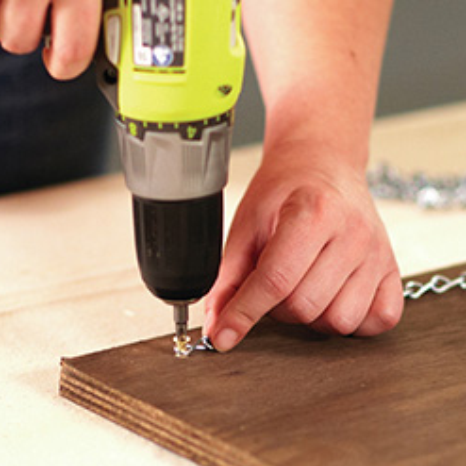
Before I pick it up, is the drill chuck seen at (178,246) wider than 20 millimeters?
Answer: yes
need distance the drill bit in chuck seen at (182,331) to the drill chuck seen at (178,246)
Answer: 76 millimeters
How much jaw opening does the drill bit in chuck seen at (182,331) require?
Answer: 7 millimeters
